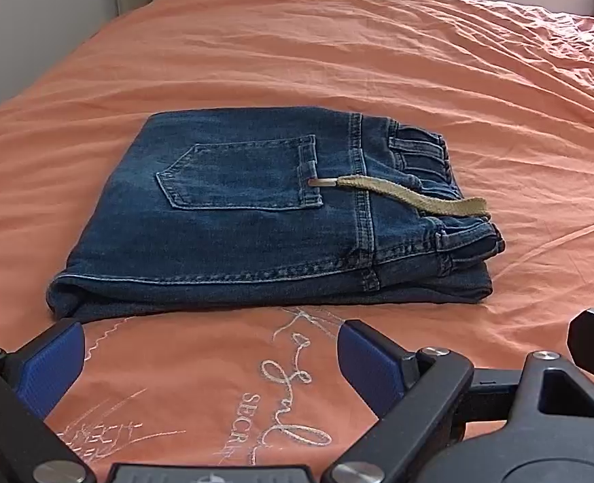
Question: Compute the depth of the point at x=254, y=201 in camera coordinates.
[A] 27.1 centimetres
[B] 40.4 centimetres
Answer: B

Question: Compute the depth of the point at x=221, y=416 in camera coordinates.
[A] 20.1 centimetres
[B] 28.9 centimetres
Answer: B

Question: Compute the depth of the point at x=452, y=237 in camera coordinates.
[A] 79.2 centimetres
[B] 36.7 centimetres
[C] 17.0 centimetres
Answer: B

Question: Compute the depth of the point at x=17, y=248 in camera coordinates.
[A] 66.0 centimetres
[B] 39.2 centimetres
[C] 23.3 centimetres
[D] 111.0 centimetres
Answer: B

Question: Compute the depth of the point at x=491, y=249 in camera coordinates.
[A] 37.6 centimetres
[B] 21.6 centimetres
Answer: A

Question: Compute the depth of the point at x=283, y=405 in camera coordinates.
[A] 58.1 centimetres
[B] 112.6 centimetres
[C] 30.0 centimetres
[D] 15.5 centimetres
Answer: C

